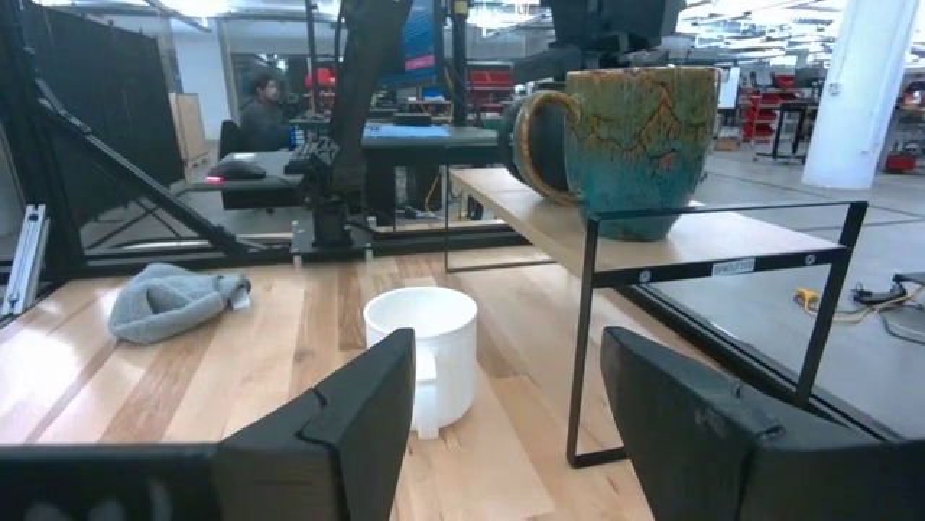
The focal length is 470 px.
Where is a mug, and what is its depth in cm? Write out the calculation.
Location: (640, 110)
Opposite edges: (514, 147), (710, 135)
Span in pixels = √((710 − 514)² + (147 − 135)²) = 196 px
Actual span ≈ 12.5 cm
Distance = focal length × actual span ÷ span in pixels = 470 × 12.5 ÷ 196 = 30.0 cm
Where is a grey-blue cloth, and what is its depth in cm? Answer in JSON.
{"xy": [171, 297], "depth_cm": 51.3}
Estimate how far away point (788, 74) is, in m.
4.602
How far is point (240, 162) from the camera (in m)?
1.066
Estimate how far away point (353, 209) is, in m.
0.769
